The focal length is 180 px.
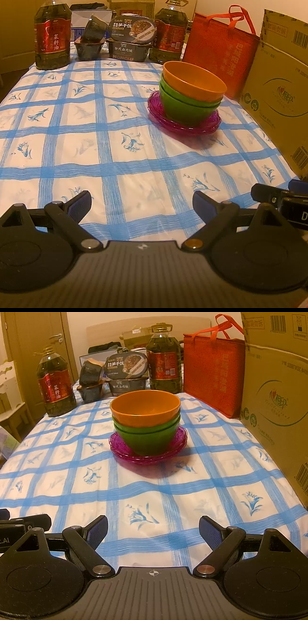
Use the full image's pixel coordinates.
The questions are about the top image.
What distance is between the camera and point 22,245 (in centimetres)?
4.7

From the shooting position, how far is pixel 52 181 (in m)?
0.263

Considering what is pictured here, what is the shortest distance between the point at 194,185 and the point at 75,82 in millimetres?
459

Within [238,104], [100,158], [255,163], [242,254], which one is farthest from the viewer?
[238,104]

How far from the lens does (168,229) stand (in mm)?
249

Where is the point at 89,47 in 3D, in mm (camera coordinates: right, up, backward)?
(-263, 441, -600)

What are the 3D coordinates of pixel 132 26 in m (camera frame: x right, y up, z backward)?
(-0.082, 0.542, -0.608)

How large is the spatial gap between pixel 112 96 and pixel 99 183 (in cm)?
28.6

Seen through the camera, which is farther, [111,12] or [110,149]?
[111,12]

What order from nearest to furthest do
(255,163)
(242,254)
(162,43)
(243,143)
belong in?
(242,254) → (255,163) → (243,143) → (162,43)

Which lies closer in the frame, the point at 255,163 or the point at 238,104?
the point at 255,163

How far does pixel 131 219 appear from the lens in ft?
0.827

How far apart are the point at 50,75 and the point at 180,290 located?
2.241 feet

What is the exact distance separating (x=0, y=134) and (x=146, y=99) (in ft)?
1.324

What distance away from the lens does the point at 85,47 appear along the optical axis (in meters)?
0.594

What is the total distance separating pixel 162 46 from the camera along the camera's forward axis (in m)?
0.690

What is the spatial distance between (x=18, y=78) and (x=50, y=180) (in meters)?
1.888

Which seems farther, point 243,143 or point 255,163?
point 243,143

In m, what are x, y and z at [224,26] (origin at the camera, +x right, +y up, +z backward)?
(0.282, 0.481, -0.502)

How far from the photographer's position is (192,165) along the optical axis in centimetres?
34.1

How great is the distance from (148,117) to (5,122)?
377mm

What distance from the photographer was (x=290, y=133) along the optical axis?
1.343 feet

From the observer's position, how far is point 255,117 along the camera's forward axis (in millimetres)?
558
